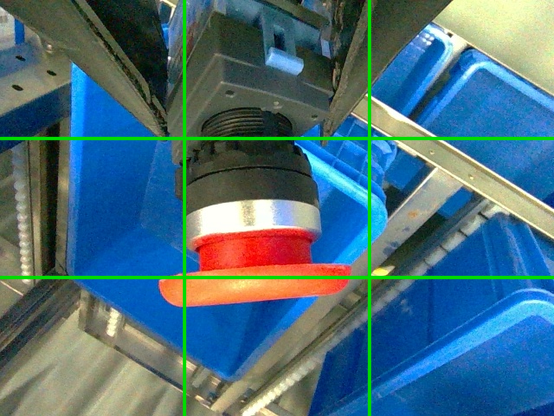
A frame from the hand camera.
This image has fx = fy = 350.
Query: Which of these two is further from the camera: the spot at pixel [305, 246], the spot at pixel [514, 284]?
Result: The spot at pixel [514, 284].
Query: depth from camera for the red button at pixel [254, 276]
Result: 6.4cm.
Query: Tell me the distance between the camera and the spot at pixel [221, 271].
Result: 6.6cm.
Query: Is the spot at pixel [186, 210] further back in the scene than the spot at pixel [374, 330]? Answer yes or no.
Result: No.
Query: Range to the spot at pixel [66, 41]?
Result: 6.4cm.
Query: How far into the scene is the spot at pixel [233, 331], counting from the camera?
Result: 63.4cm.
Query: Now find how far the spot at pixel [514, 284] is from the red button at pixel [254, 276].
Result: 34.5cm.
